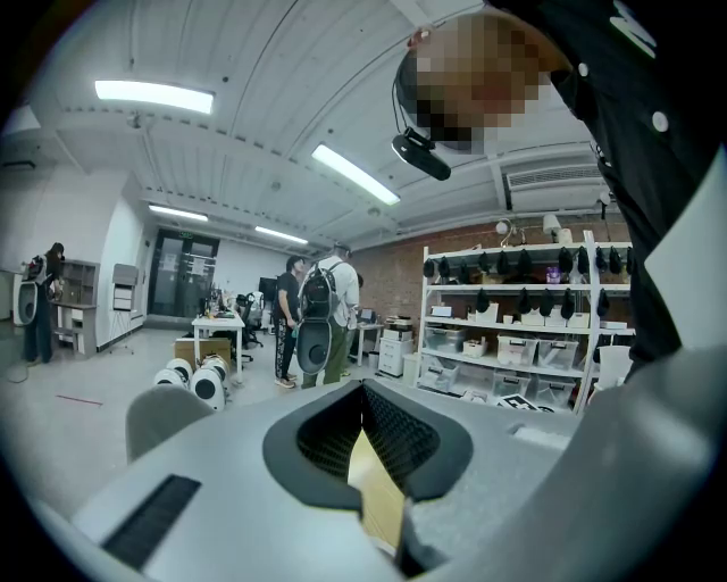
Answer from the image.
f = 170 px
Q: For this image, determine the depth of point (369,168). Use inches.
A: 79
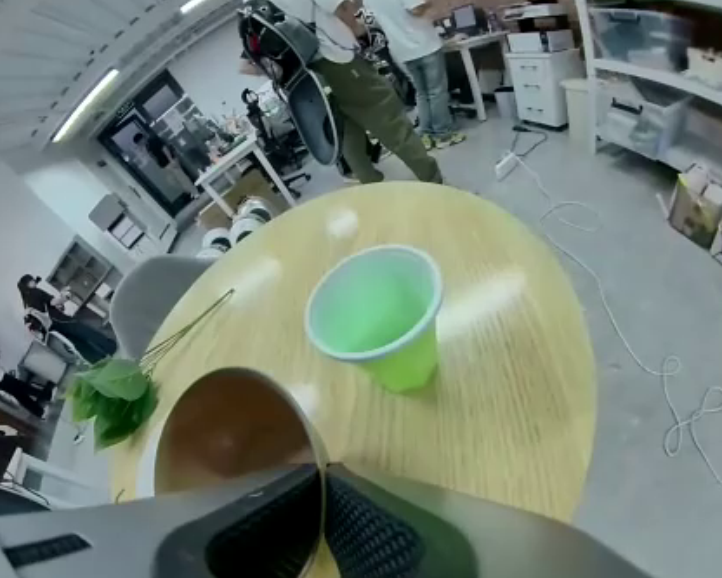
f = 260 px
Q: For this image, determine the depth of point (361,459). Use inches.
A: 6
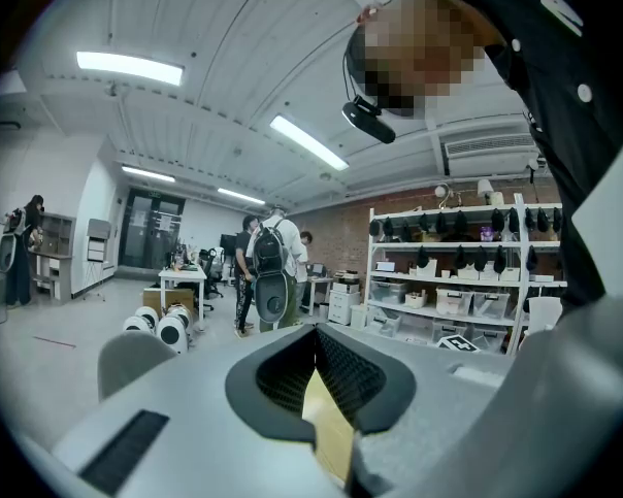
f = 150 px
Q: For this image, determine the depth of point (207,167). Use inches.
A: 116
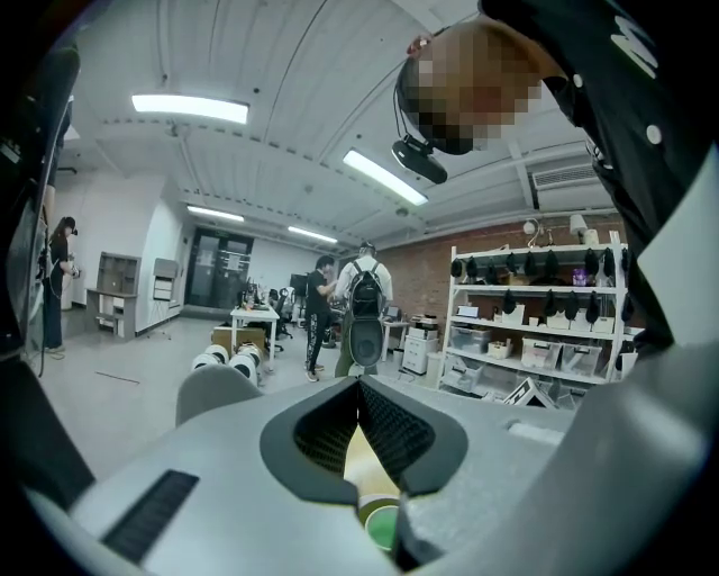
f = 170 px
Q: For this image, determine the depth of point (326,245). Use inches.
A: 212
